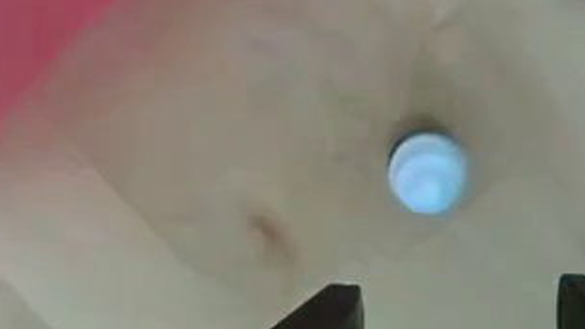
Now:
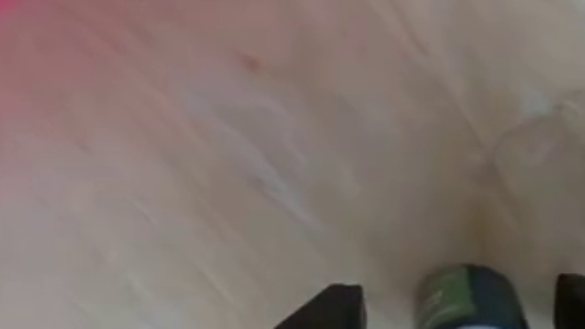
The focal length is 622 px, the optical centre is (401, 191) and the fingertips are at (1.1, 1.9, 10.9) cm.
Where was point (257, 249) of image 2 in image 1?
[289, 125]
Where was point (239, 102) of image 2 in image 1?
[267, 34]
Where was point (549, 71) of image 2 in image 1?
out of view
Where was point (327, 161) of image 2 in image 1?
[324, 63]
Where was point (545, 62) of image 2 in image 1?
out of view
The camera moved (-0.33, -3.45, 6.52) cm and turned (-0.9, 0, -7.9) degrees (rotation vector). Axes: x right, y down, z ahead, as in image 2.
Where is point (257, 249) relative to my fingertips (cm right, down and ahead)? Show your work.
In image 1: (289, 125)
Lens distortion: small
With the camera's turn undone = (289, 125) rotated by (0.9, 0, 7.9) degrees = (300, 100)
Shift in y = 100 - 249 = -149 px
Pixels from centre = 100 - 191 = -91 px
Depth = (focal length × move down - pixels from centre × move ahead) / shift = (622 × (-3.45) - (-91) × 6.52) / (-149) = (-2145.9 - (-593.32)) / (-149) = -1552.58 / (-149) = 10.4 cm
Right of the camera = (x - centre x) × depth / focal length = (257 - 401) × 10.4 / 622 = -2.4 cm
Down from the camera = (y - centre y) × depth / focal length = (249 - 191) × 10.4 / 622 = 1.0 cm
From the fingertips = (right, down, depth) - fingertips = (-2.4, 1.0, 10.4) - (1.1, 1.9, 10.9) = (-3.5, -0.9, -0.5) cm
Would closing now pinch that exact spot? maybe
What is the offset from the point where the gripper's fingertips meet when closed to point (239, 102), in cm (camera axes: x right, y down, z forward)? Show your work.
In image 1: (267, 34)
Lens distortion: small
With the camera's turn undone = (267, 34) rotated by (0.9, 0, 7.9) degrees = (290, 7)
Shift in y = 7 - 102 = -95 px
Pixels from centre = 7 - 191 = -184 px
Depth = (focal length × move down - pixels from centre × move ahead) / shift = (622 × (-3.45) - (-184) × 6.52) / (-95) = (-2145.9 - (-1199.68)) / (-95) = -946.22 / (-95) = 10.0 cm
Right of the camera = (x - centre x) × depth / focal length = (239 - 401) × 10.0 / 622 = -2.6 cm
Down from the camera = (y - centre y) × depth / focal length = (102 - 191) × 10.0 / 622 = -1.4 cm
From the fingertips = (right, down, depth) - fingertips = (-2.6, -1.4, 10.0) - (1.1, 1.9, 10.9) = (-3.7, -3.3, -0.9) cm
Would closing now pinch that exact spot? no
